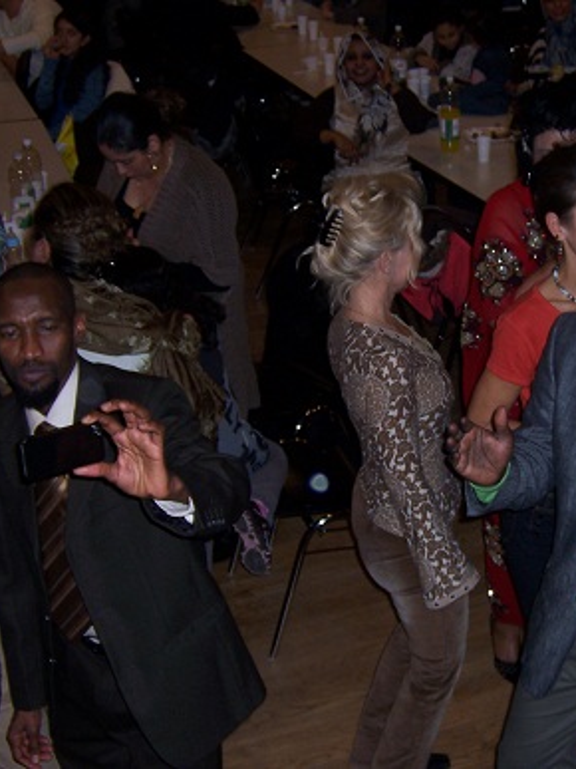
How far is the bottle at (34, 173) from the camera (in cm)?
556.5
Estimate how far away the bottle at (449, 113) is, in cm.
636.7
